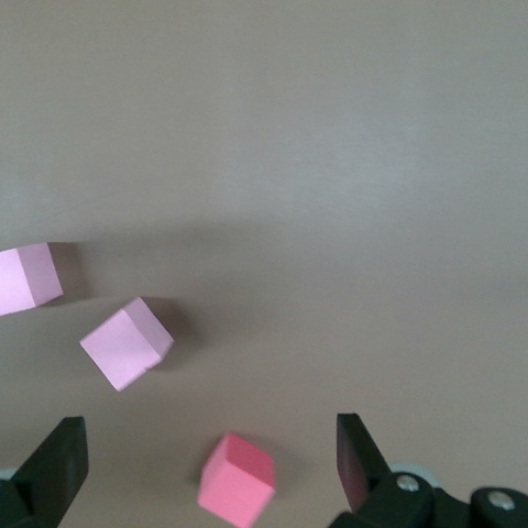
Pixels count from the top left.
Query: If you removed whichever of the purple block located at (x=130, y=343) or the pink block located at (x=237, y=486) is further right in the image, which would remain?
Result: the purple block
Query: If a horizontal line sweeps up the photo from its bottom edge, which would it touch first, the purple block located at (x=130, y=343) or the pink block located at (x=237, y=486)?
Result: the pink block
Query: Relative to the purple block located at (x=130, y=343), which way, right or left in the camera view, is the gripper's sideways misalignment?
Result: right
